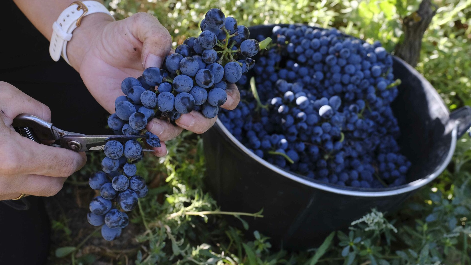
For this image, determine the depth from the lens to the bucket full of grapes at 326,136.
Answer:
20.8 in
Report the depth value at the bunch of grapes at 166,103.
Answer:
14.6 in
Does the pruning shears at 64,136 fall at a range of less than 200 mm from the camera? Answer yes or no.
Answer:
No
